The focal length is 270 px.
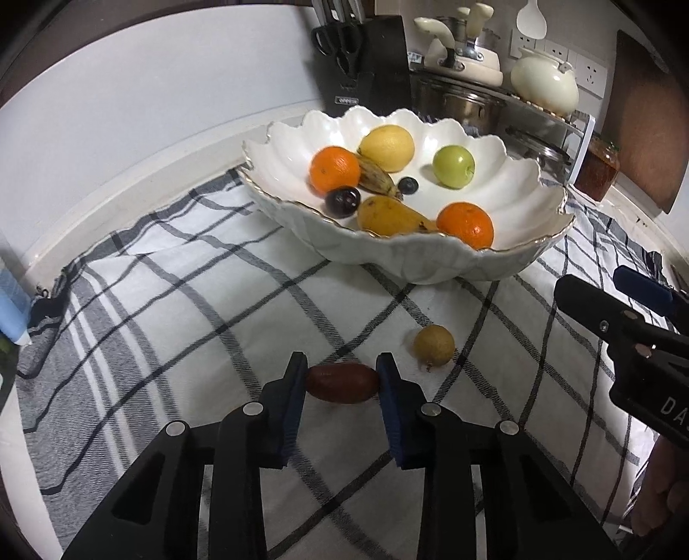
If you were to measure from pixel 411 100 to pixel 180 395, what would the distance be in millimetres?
525

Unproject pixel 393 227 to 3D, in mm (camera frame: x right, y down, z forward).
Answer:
(30, -37, 146)

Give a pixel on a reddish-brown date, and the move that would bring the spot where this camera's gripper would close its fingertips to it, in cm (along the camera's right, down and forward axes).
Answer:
[342,383], offset (0.1, 0.4, -2.0)

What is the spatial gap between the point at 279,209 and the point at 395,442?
0.401 feet

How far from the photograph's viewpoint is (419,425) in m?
0.072

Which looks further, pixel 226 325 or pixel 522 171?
pixel 522 171

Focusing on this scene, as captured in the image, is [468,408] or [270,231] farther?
[270,231]

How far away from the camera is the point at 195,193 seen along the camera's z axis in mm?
257

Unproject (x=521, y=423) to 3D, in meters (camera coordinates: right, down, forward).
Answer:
(0.105, 0.076, 0.114)

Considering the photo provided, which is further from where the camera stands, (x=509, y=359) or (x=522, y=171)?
(x=522, y=171)

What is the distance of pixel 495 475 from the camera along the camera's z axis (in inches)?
1.99

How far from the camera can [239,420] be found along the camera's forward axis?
0.226 feet

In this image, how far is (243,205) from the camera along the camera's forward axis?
24.3 cm

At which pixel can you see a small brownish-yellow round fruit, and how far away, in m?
[434, 346], 0.131 m

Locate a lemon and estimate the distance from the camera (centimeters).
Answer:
(387, 147), 24.5 centimeters

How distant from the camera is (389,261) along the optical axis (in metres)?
0.130

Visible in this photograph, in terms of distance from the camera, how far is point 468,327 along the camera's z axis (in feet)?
0.519

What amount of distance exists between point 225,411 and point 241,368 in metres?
0.027

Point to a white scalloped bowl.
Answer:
(529, 202)

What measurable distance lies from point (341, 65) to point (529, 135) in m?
0.478

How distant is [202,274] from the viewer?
18.5 centimetres

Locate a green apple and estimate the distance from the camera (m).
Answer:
(452, 166), 0.236 m
